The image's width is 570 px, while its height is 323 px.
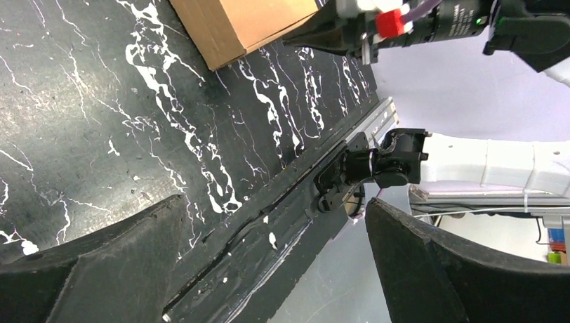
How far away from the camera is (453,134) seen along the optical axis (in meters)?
0.73

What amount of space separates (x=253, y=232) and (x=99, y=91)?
24.0cm

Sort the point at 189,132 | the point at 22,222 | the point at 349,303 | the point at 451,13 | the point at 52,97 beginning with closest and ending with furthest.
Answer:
the point at 22,222
the point at 52,97
the point at 451,13
the point at 189,132
the point at 349,303

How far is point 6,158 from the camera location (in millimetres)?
222

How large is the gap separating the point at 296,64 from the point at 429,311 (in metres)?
0.46

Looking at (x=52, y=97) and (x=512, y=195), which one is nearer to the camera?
(x=52, y=97)

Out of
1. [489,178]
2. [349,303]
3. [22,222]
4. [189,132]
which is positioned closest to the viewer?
[22,222]

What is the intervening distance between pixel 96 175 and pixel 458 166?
45.2 cm

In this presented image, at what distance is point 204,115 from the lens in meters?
0.36

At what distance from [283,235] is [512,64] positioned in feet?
1.83

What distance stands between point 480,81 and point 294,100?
1.415 feet

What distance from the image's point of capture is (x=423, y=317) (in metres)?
0.09

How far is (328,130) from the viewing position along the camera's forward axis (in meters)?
0.55

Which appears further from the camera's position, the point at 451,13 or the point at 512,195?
the point at 512,195

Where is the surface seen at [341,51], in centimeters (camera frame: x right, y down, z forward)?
(6.7, -13.0, 36.2)

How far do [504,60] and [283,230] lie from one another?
21.68 inches

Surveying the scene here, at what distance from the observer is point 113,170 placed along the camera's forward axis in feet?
0.91

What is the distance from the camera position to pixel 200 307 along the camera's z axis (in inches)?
13.11

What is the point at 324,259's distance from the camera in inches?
19.99

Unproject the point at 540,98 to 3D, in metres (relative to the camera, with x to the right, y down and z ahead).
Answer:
(0.504, -0.124, 0.601)

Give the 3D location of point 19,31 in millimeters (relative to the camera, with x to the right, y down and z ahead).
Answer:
(-210, -103, 235)

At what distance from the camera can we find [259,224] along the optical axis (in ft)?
1.35

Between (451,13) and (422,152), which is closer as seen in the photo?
(451,13)
